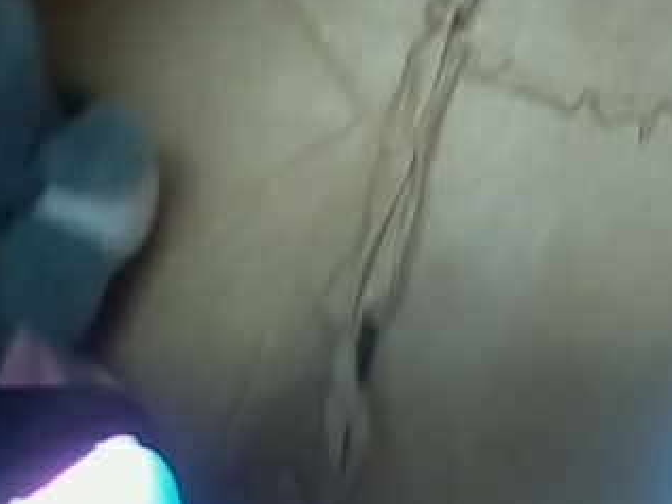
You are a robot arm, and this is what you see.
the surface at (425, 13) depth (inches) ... 6
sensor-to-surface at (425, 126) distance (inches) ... 6
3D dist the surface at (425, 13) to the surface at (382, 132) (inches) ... 1
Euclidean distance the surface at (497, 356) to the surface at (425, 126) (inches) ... 2
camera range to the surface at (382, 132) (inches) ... 6
